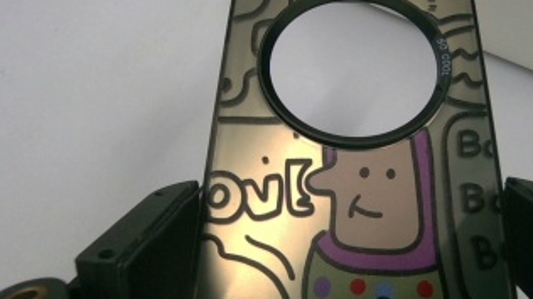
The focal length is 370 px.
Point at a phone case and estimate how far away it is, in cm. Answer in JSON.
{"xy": [355, 288], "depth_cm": 7.9}
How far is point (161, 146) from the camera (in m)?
0.194
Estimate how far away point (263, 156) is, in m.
0.090
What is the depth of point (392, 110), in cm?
20.8
